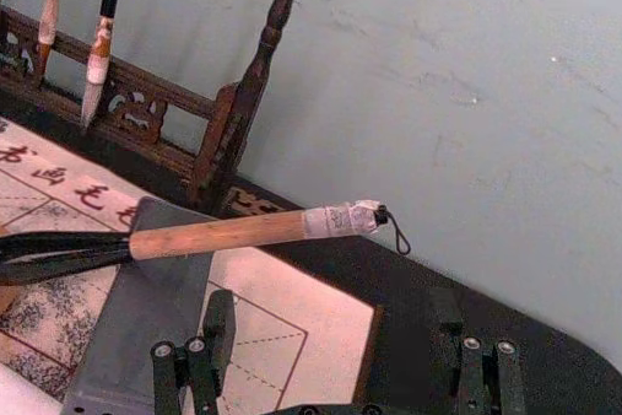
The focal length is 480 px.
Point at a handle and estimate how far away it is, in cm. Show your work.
Location: (345, 219)
Endpoints: (130, 249), (375, 215)
Size in pixels = sqrt((375 - 130)^2 + (249 - 215)^2) = 247 px
Physical size: about 11.1 cm
Depth = focal length * physical size / size in pixels = 480 * 11.1 / 247 = 21.6 cm
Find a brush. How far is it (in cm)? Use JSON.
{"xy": [23, 258], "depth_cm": 22.8}
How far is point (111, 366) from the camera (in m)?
0.186
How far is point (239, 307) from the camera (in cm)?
31.7
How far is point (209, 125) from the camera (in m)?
0.318
